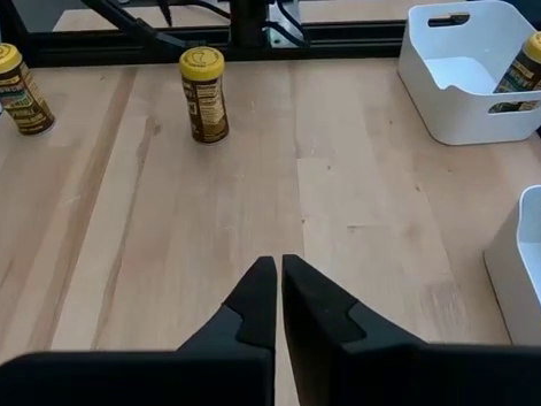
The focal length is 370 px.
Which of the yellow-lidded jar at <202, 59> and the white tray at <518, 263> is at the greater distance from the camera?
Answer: The yellow-lidded jar
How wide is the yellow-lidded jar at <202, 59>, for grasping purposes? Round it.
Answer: 4 cm
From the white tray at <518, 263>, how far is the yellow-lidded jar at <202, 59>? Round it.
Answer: 35 cm
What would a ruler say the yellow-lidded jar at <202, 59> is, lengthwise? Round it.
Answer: 11 cm
